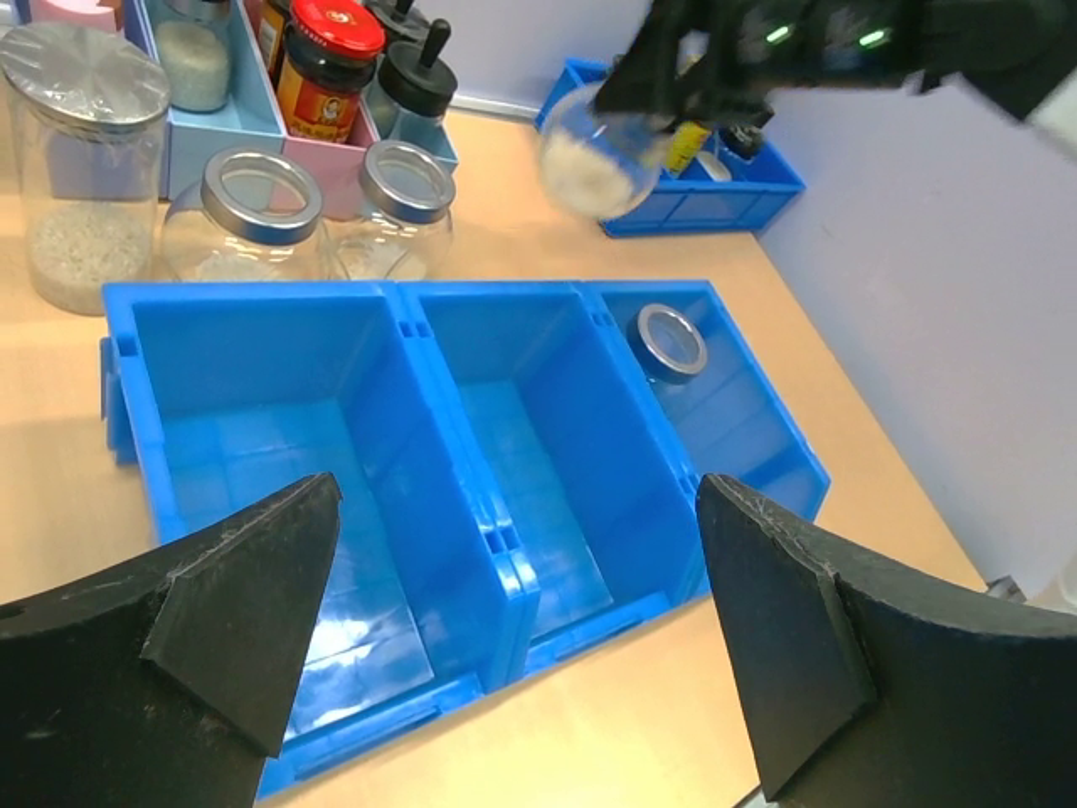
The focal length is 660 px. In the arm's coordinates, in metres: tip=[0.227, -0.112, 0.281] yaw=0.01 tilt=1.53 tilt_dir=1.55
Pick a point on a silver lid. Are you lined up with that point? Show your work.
Silver lid: at (401, 177)
Where the gripper would land if lowered straight down: (285, 716)
Error right in the image ≈ -0.014 m (measured parallel to the ground, though from here the point appears right of the landing spot)
Error up in the image ≈ 0.330 m
Image right, in the arm's axes = (cos(yaw), sin(yaw)) = (cos(0.01), sin(0.01)) = (1.000, 0.010)
Image up, in the arm's axes = (-sin(yaw), cos(yaw)) = (-0.010, 1.000)
Move = error right × image right + error up × image up = -0.014 × (1.000, 0.010) + 0.330 × (-0.010, 1.000) = (-0.017, 0.330) m
Target = tip + move = (0.227, -0.112) + (-0.017, 0.330) = (0.210, 0.218) m
Length of the move = √((-0.017)² + 0.330²) = 0.330 m
Lined up (within 0.02 m)? 0.330 ≥ 0.02, so no
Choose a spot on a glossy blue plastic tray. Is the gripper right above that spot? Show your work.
Glossy blue plastic tray: at (517, 472)
Where the gripper would land if lowered straight down: (285, 716)
Error right in the image ≈ 0.133 m
Error up in the image ≈ 0.188 m
Image right, in the arm's axes = (cos(yaw), sin(yaw)) = (cos(0.01), sin(0.01)) = (1.000, 0.010)
Image up, in the arm's axes = (-sin(yaw), cos(yaw)) = (-0.010, 1.000)
Move = error right × image right + error up × image up = 0.133 × (1.000, 0.010) + 0.188 × (-0.010, 1.000) = (0.131, 0.189) m
Target = tip + move = (0.227, -0.112) + (0.131, 0.189) = (0.358, 0.077) m
Length of the move = √(0.131² + 0.189²) = 0.230 m
Lined up (within 0.02 m)? 0.230 ≥ 0.02, so no
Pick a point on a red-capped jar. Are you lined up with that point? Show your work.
Red-capped jar: at (334, 41)
Where the gripper would land if lowered straight down: (285, 716)
Error right in the image ≈ -0.082 m (measured parallel to the ground, though from here the point appears right of the landing spot)
Error up in the image ≈ 0.394 m
Image right, in the arm's axes = (cos(yaw), sin(yaw)) = (cos(0.01), sin(0.01)) = (1.000, 0.010)
Image up, in the arm's axes = (-sin(yaw), cos(yaw)) = (-0.010, 1.000)
Move = error right × image right + error up × image up = -0.082 × (1.000, 0.010) + 0.394 × (-0.010, 1.000) = (-0.086, 0.393) m
Target = tip + move = (0.227, -0.112) + (-0.086, 0.393) = (0.141, 0.281) m
Length of the move = √((-0.086)² + 0.393²) = 0.402 m
Lined up (within 0.02 m)? 0.402 ≥ 0.02, so no
